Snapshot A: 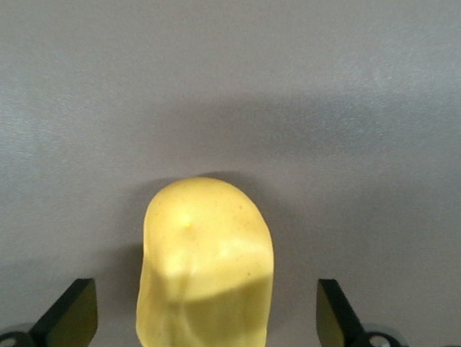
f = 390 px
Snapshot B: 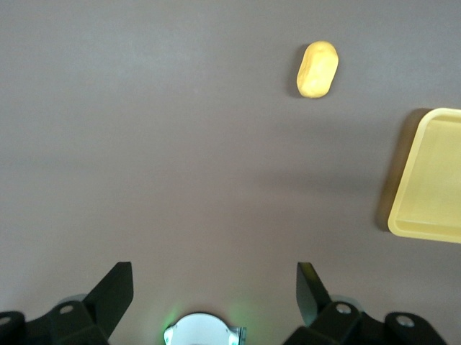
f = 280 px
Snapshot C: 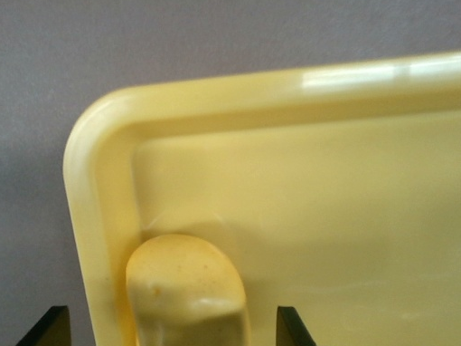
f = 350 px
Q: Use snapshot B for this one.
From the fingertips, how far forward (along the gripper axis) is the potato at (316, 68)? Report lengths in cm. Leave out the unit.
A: 31.4
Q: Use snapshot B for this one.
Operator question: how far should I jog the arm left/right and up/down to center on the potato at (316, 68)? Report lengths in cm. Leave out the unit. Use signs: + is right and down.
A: 14.8, -21.1
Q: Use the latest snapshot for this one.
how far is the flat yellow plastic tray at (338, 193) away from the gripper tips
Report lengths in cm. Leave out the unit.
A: 10.9
